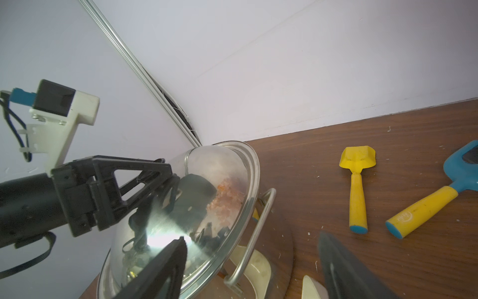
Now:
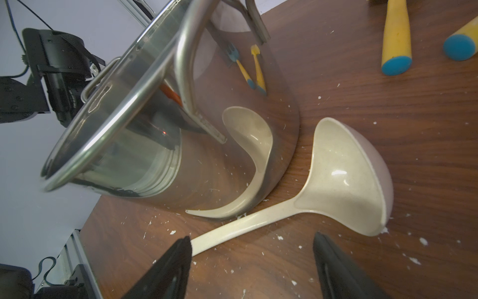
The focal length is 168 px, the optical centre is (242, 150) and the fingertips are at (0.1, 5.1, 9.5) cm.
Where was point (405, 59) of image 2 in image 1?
[362, 228]
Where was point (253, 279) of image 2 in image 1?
out of view
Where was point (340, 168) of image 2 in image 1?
out of view
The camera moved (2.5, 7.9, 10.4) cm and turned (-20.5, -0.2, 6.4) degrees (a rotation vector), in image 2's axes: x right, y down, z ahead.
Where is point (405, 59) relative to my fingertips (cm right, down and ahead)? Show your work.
In image 1: (362, 228)
Lens distortion: small, but non-square pixels can throw off triangulation
Depth by eye ≈ 16.8 cm
Right of the camera ≈ 16.3 cm
Down from the camera ≈ -8.5 cm
Offset = (right, down, depth) − fingertips = (16.3, -8.5, 16.8) − (0.1, 5.1, 9.5) = (16.2, -13.6, 7.3) cm
Would the fingertips close on that exact spot? no
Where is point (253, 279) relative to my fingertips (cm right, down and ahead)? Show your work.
In image 1: out of view, so can't triangulate
Depth by eye ≈ 17.5 cm
Right of the camera ≈ 1.1 cm
Down from the camera ≈ 12.6 cm
Offset = (right, down, depth) − fingertips = (1.1, 12.6, 17.5) − (0.1, 5.1, 9.5) = (1.0, 7.5, 8.0) cm
Would the fingertips close on that exact spot? no
